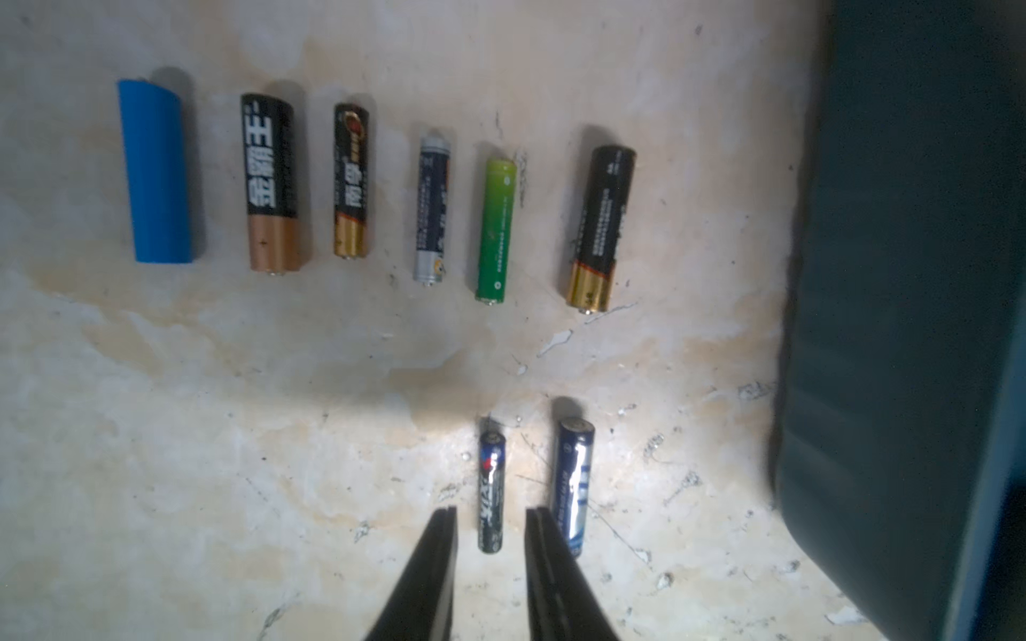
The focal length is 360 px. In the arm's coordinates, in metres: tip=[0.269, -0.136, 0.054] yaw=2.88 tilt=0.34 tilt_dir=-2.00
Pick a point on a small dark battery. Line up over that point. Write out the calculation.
Small dark battery: at (493, 442)
Where the gripper would land: (495, 457)
Offset right in the image ≈ -0.001 m
Offset up in the image ≈ 0.005 m
Image right, in the arm's axes = (cos(yaw), sin(yaw)) = (cos(2.88), sin(2.88)) = (-0.966, 0.259)
Image up, in the arm's axes = (-sin(yaw), cos(yaw)) = (-0.259, -0.966)
Move = offset right × image right + offset up × image up = -0.001 × (-0.966, 0.259) + 0.005 × (-0.259, -0.966) = (0.000, -0.005) m
Target = tip + move = (0.269, -0.136) + (0.000, -0.005) = (0.269, -0.141) m
Distance to move = √(0.000² + (-0.005)²) = 0.005 m
Lined up before the move (within 0.02 m)? 0.005 < 0.02, so yes
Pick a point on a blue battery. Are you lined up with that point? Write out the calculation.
Blue battery: at (151, 108)
Where the gripper would land: (495, 457)
Offset right in the image ≈ -0.100 m
Offset up in the image ≈ 0.107 m
Image right, in the arm's axes = (cos(yaw), sin(yaw)) = (cos(2.88), sin(2.88)) = (-0.966, 0.259)
Image up, in the arm's axes = (-sin(yaw), cos(yaw)) = (-0.259, -0.966)
Move = offset right × image right + offset up × image up = -0.100 × (-0.966, 0.259) + 0.107 × (-0.259, -0.966) = (0.069, -0.129) m
Target = tip + move = (0.269, -0.136) + (0.069, -0.129) = (0.338, -0.265) m
Distance to move = √(0.069² + (-0.129)²) = 0.146 m
Lined up (within 0.02 m)? 0.146 ≥ 0.02, so no
